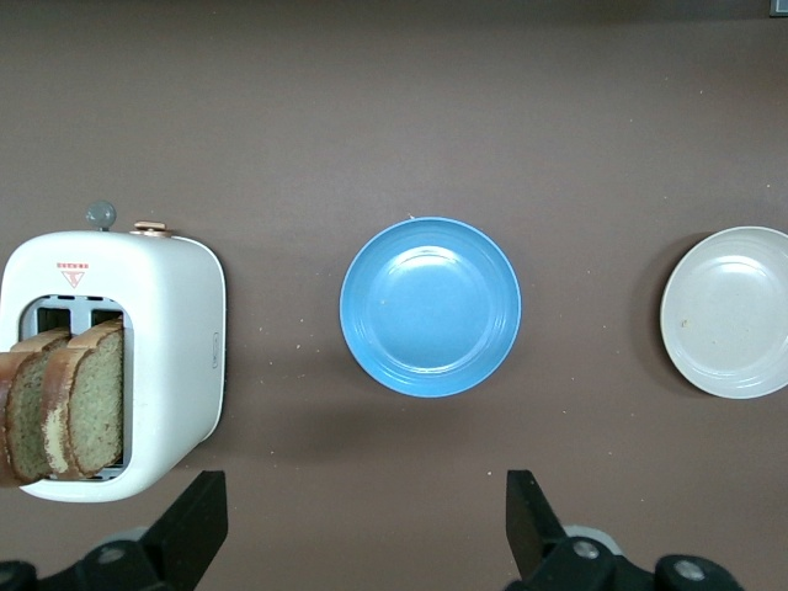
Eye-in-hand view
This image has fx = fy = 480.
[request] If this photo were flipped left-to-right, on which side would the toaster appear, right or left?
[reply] right
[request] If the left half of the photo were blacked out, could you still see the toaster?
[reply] no
